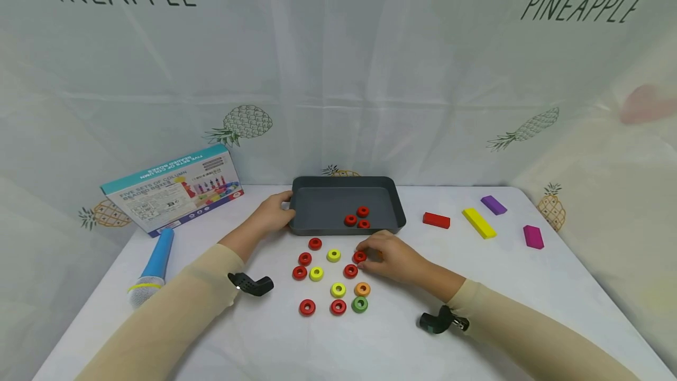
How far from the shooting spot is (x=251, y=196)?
25.25 inches

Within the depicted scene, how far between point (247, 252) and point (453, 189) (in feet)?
1.875

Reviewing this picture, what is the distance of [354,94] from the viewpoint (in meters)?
0.427

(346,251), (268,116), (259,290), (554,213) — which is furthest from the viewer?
(554,213)

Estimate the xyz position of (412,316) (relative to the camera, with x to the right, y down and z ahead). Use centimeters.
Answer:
(13.4, 25.2, 43.4)

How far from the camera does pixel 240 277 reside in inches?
15.64

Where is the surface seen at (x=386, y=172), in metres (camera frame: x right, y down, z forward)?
(0.127, -0.053, 0.633)

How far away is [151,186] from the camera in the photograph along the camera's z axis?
453mm

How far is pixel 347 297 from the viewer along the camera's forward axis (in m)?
0.456

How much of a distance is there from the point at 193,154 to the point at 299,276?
35.0cm

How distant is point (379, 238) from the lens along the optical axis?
480 mm

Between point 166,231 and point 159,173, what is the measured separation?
0.160 meters

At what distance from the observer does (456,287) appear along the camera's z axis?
38.9 centimetres

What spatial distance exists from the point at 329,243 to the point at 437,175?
1.172 ft

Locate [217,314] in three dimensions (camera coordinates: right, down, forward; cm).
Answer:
(-18.4, 21.0, 36.7)

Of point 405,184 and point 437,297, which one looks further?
point 405,184

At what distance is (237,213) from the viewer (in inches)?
24.90

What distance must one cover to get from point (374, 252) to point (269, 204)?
0.796 ft

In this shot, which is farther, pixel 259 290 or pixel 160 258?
pixel 160 258

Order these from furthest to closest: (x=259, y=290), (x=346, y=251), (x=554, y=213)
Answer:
(x=554, y=213), (x=346, y=251), (x=259, y=290)

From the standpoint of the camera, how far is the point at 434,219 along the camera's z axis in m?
0.598

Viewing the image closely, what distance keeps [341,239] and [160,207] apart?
1.271 feet

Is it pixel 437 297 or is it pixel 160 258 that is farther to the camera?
pixel 160 258
